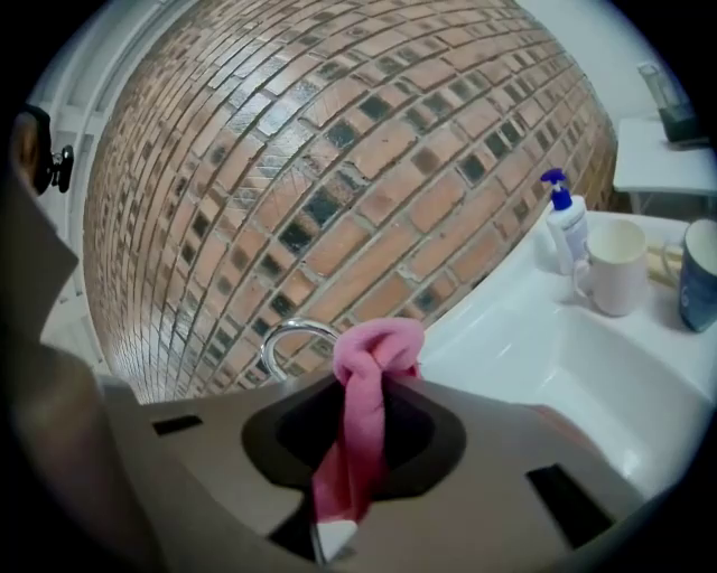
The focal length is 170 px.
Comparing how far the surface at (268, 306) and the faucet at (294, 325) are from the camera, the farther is the surface at (268, 306).
